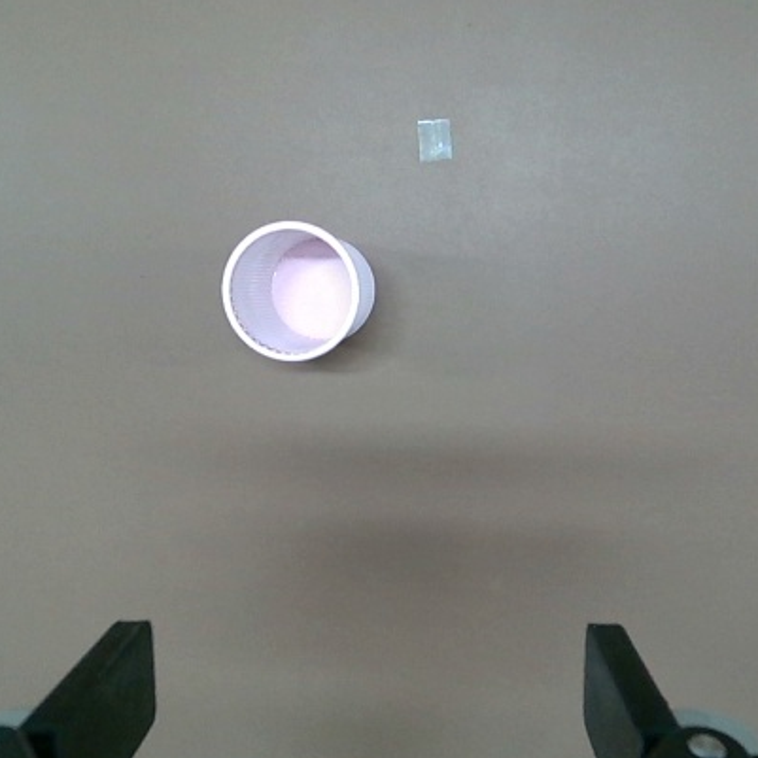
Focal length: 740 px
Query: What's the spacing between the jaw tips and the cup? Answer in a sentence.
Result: Measured from the fingertips, the cup is 40.5 cm away.
